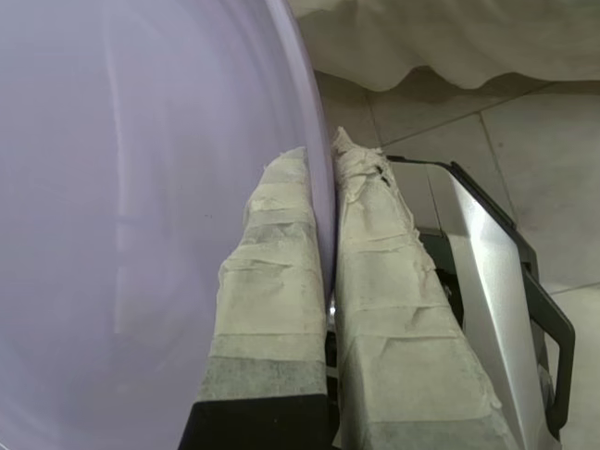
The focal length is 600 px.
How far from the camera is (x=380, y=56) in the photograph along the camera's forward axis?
74.4 cm

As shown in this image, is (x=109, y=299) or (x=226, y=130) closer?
(x=226, y=130)

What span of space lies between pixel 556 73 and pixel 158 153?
0.669 m

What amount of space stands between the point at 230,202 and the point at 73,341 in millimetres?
71

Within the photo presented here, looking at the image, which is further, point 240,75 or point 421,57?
point 421,57

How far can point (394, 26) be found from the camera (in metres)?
0.676

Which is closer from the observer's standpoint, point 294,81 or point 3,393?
point 294,81

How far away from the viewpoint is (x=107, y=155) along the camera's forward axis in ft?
0.553

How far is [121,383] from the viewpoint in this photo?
175mm

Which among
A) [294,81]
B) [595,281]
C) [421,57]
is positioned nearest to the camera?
[294,81]

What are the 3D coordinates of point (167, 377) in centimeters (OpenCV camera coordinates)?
(-3.8, 4.3, 16.9)

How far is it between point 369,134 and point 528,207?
310 millimetres

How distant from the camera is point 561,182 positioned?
1.006m

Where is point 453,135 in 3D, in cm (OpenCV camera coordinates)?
(27.2, -16.0, 107.6)

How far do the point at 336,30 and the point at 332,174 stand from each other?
24.67 inches

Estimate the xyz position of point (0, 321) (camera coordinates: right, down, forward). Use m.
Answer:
(-0.097, 0.031, 0.189)

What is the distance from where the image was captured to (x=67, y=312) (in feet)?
0.594

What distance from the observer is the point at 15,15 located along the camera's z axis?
0.558 ft

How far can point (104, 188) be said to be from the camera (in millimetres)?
171

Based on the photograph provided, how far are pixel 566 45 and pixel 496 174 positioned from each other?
41.8cm

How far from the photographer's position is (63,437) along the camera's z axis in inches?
7.22

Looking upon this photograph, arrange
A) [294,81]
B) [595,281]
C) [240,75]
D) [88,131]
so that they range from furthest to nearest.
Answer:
[595,281], [88,131], [240,75], [294,81]

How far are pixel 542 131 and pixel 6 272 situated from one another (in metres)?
0.978
